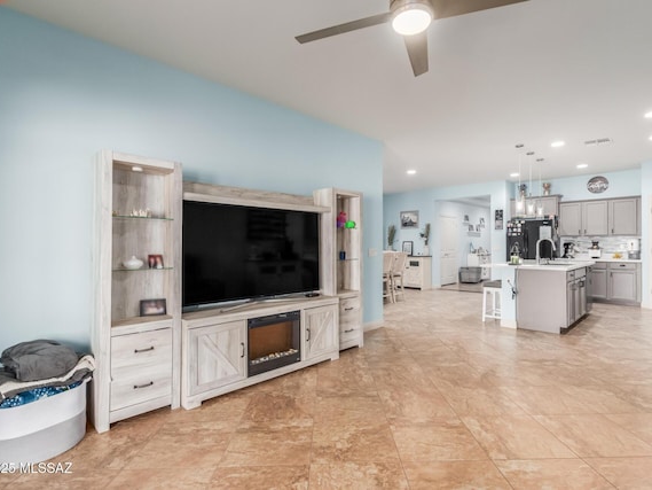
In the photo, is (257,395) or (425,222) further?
(425,222)

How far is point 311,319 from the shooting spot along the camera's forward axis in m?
3.40

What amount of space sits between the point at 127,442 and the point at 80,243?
1399 millimetres

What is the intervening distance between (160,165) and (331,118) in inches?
87.7

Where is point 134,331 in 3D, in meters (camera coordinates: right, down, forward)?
(-1.32, 0.60, 2.43)

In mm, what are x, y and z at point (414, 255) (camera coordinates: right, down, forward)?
(2532, 293, 9625)

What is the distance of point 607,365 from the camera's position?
3322 mm

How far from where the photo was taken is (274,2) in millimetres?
2157

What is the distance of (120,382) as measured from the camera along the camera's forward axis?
2375 mm

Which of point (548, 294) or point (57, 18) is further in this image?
point (548, 294)

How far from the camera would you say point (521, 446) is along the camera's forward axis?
6.62 ft

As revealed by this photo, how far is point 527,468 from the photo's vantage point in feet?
5.97

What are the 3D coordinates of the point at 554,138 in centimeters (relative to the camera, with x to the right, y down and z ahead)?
(327, -153, 474)

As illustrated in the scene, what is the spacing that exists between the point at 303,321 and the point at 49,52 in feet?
9.27

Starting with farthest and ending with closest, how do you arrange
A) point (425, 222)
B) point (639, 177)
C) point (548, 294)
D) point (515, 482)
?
1. point (425, 222)
2. point (639, 177)
3. point (548, 294)
4. point (515, 482)

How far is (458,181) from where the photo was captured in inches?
331

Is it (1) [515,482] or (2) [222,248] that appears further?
(2) [222,248]

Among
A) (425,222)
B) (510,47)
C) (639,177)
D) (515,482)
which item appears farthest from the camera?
(425,222)

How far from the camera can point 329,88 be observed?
10.9ft

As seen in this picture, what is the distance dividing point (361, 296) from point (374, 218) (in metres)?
1.30

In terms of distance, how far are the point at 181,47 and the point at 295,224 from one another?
1735 millimetres

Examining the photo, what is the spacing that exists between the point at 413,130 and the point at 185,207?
3117 millimetres

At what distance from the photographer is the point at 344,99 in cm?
356
